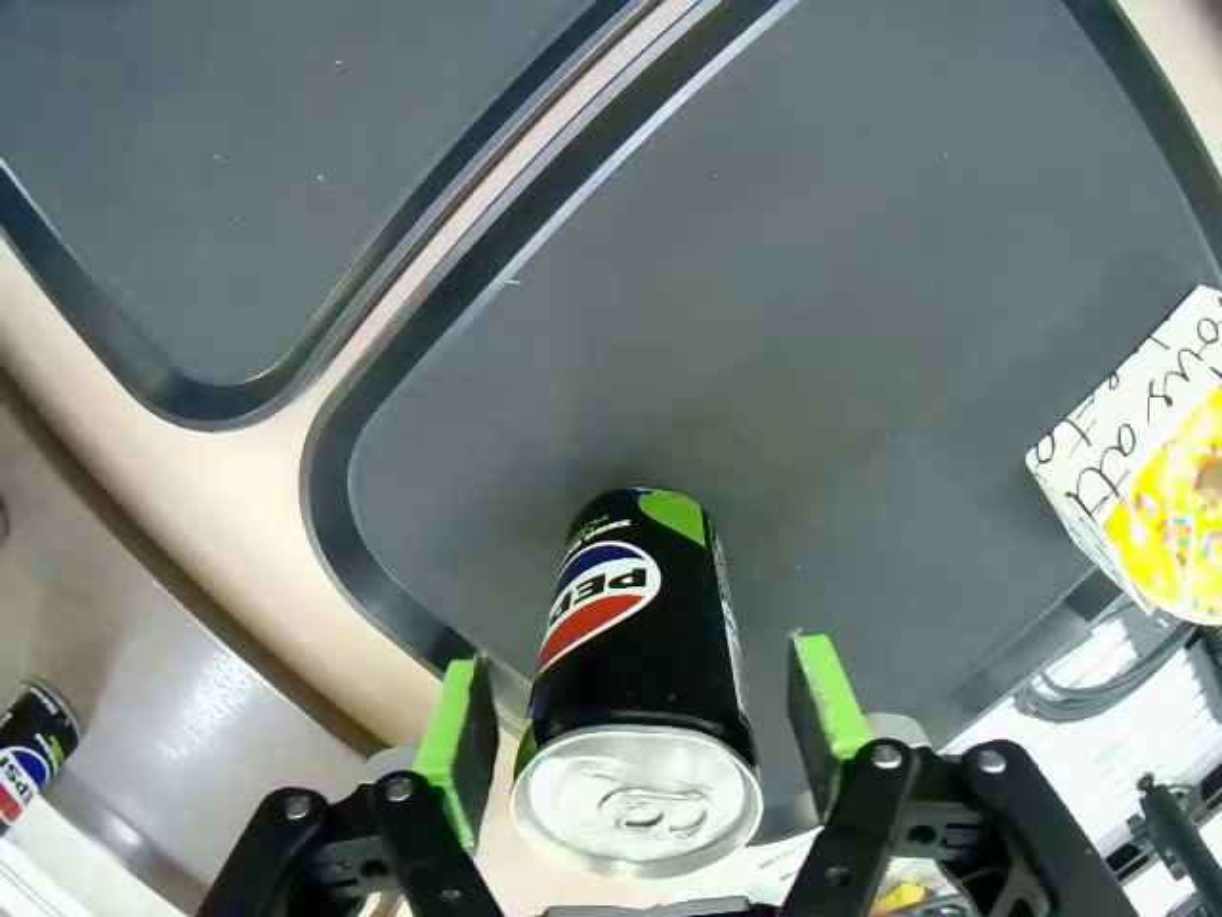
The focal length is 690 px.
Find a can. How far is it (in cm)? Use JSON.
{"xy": [638, 772], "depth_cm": 12.5}
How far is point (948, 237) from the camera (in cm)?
19.1
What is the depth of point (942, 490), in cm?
22.3
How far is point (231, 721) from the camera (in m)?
0.283
